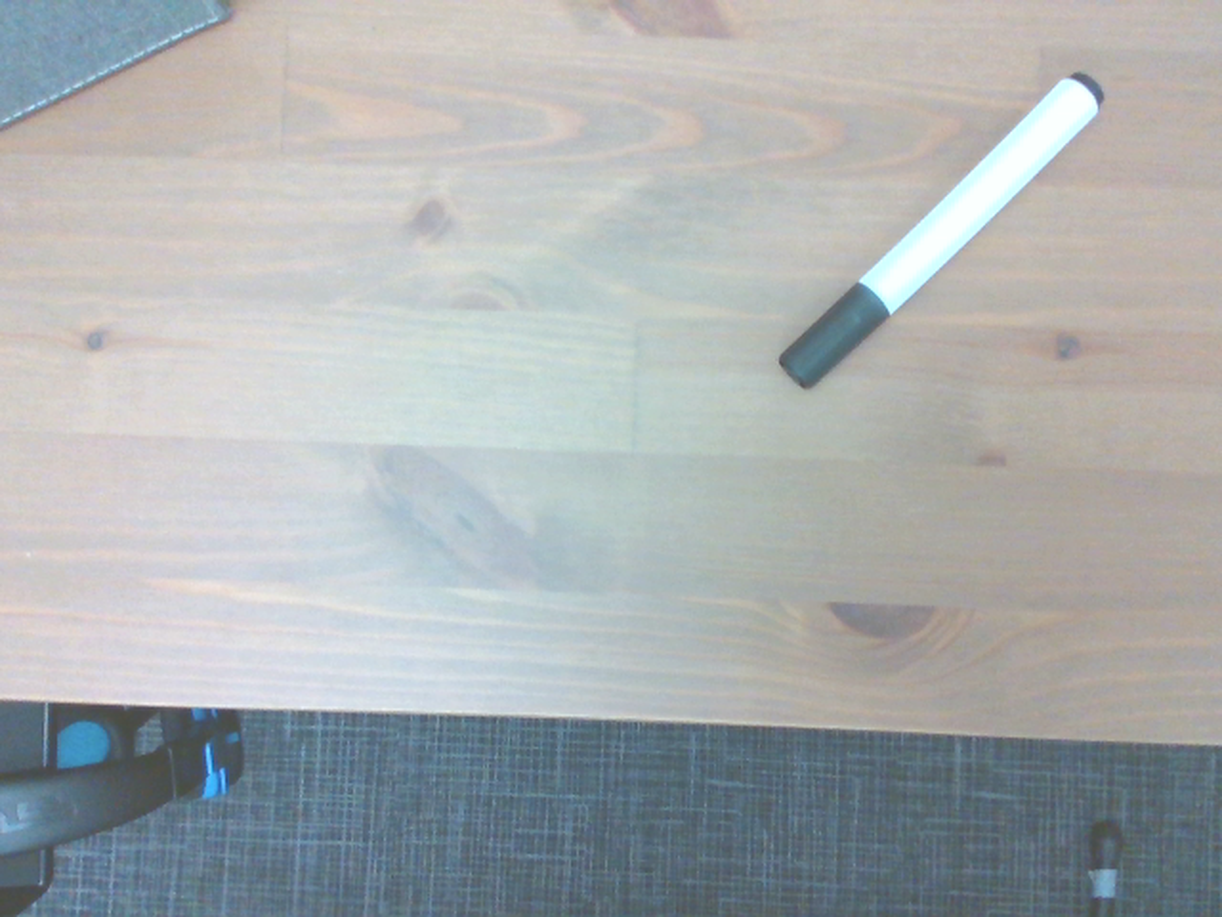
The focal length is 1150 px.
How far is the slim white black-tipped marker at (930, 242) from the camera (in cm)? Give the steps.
True size ≈ 13.7 cm
Opposite edges: (793, 377), (1095, 82)
Apparent size = sqrt((1095 - 793)^2 + (377 - 82)^2) = 422 px
Depth = focal length * true size / apparent size = 1150 * 13.7 / 422 = 37.3 cm
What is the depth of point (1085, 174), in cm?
39.0
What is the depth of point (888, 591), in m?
0.385
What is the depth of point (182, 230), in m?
0.392
